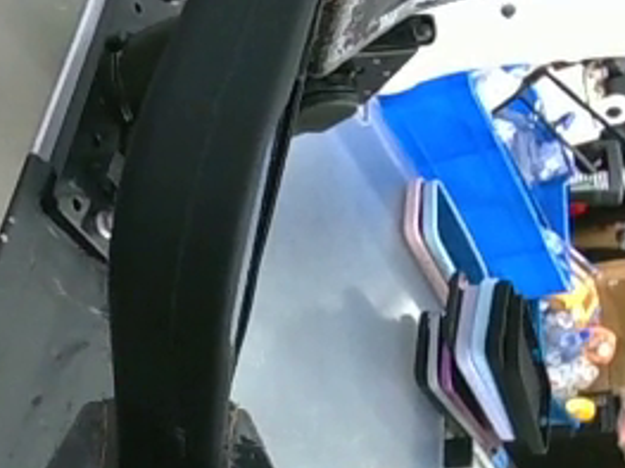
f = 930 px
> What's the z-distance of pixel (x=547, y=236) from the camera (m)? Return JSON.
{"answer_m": 0.985}
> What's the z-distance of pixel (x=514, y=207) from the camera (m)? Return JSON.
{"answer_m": 0.944}
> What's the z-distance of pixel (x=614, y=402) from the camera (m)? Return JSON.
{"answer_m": 4.180}
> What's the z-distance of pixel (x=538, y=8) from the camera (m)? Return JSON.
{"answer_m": 0.428}
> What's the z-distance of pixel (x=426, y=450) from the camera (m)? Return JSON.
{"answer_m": 0.785}
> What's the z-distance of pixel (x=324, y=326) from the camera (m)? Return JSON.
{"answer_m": 0.652}
